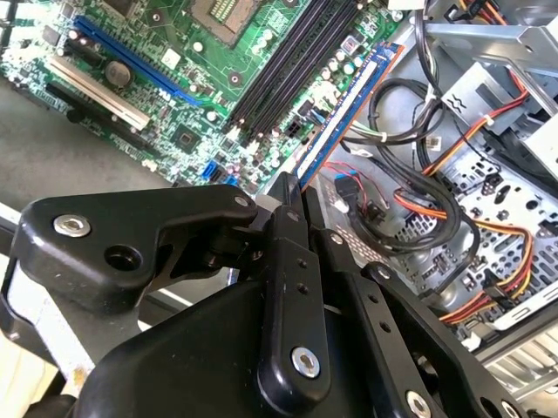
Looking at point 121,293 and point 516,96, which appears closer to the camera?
point 121,293

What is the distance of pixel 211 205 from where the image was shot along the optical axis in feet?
0.328

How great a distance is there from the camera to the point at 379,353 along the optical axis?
0.073 metres

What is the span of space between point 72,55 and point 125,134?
0.073 m

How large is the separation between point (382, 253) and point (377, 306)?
19.6cm

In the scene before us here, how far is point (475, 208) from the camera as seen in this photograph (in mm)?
306

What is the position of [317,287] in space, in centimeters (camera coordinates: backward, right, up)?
(-8.6, 1.0, -2.0)

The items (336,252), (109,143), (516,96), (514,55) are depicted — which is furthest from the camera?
(109,143)

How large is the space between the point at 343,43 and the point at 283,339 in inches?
10.42

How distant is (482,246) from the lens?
27.9 cm

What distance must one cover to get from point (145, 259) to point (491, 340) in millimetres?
251

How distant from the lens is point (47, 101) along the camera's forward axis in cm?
30.2

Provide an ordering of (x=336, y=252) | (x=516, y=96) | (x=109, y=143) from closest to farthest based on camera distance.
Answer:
(x=336, y=252), (x=516, y=96), (x=109, y=143)

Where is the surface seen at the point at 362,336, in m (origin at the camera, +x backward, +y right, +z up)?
(-0.080, 0.020, -0.030)

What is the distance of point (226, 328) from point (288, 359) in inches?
0.58

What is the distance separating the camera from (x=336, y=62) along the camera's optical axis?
0.277 meters

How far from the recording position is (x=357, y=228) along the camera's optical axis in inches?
10.88

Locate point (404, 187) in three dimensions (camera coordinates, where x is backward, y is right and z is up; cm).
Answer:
(-33.6, 12.3, 2.0)

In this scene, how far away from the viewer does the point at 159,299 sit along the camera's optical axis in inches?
8.33

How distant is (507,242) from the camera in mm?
263

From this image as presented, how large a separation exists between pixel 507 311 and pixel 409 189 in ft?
0.459

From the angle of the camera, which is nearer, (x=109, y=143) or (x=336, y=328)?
(x=336, y=328)

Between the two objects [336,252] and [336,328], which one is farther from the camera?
[336,252]
